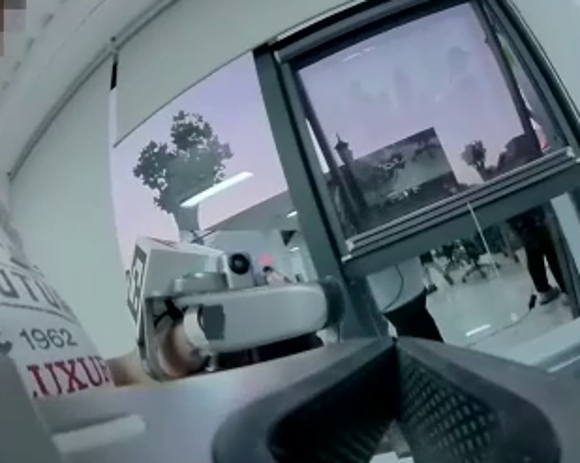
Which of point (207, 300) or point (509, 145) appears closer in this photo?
point (207, 300)

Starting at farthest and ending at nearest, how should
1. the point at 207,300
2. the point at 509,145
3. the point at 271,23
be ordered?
the point at 271,23 → the point at 509,145 → the point at 207,300

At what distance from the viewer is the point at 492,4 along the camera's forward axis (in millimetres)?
624

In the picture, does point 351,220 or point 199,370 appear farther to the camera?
point 351,220

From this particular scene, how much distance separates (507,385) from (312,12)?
1.161 m

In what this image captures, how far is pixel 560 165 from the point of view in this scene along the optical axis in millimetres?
560

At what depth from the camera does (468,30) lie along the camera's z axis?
0.717 meters

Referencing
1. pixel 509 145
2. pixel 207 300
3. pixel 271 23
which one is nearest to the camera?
pixel 207 300

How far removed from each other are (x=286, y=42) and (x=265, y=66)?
120 mm

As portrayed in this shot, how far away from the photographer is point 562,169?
55.7cm

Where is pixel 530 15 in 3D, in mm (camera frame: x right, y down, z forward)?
(701, -703, 526)

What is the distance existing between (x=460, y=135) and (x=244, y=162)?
74.2 cm

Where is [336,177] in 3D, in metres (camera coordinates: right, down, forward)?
(0.147, -0.177, 0.914)

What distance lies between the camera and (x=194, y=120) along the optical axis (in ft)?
3.758

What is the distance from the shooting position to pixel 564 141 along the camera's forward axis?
555 mm

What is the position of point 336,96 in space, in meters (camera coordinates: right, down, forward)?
(0.142, -0.472, 0.928)

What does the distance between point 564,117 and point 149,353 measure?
105.0 cm

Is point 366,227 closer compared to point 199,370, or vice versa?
point 199,370

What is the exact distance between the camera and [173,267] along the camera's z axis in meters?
0.209

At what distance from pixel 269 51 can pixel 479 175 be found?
87.1cm

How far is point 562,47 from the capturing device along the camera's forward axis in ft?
1.489

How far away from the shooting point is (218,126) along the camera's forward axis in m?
1.086

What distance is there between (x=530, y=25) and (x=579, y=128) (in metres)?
0.395
